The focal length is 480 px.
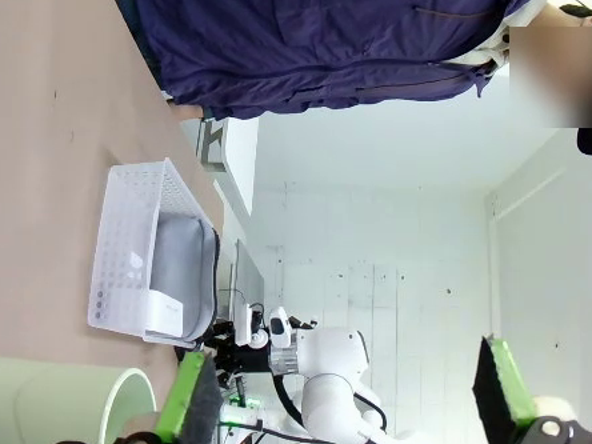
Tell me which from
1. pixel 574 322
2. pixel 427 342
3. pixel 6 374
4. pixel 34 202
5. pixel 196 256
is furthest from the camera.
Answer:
pixel 427 342

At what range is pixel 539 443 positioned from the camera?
0.278ft

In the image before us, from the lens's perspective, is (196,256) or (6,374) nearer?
(6,374)

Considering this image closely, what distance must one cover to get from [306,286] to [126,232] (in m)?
3.249

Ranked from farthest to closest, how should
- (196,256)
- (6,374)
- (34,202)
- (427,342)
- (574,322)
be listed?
(427,342)
(574,322)
(196,256)
(34,202)
(6,374)

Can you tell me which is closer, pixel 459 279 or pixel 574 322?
pixel 574 322

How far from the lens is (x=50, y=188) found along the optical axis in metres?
0.433

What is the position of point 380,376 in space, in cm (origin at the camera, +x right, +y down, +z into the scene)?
(63.0, 116.5, 345.5)

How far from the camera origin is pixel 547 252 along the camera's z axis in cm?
296.8

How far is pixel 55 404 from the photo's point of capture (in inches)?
8.00

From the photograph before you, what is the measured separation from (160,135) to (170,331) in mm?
333

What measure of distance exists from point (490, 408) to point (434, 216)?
3.907 metres

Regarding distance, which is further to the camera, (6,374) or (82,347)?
(82,347)

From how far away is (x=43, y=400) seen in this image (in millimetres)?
205

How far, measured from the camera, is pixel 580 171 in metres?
2.648

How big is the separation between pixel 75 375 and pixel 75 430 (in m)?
0.033

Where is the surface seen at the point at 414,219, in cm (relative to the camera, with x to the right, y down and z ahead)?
(96.6, -2.3, 386.1)

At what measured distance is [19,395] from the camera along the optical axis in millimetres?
208

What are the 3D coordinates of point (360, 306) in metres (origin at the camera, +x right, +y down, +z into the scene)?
(0.497, 0.650, 3.655)

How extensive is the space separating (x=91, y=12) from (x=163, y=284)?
0.377 metres

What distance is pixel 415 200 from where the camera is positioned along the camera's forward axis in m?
3.913

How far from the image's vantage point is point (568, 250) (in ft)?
8.834

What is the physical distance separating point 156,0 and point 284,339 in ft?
1.992
